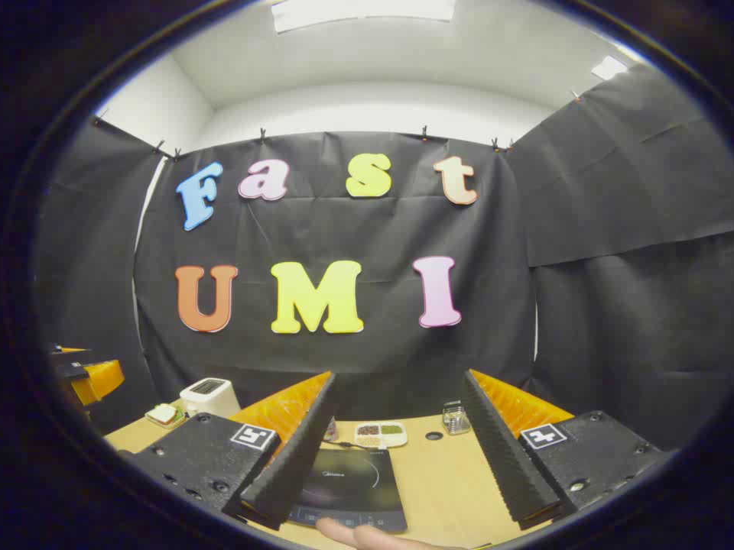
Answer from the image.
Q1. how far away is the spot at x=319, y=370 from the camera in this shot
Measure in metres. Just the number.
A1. 0.878

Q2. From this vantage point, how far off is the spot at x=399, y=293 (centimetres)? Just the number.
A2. 92.7

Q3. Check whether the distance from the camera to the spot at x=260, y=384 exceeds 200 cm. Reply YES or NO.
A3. NO

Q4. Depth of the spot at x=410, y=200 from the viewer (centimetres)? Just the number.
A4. 99.6

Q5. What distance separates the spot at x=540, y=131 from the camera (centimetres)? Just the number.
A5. 69.1

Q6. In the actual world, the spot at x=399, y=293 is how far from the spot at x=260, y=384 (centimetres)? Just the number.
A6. 69.9

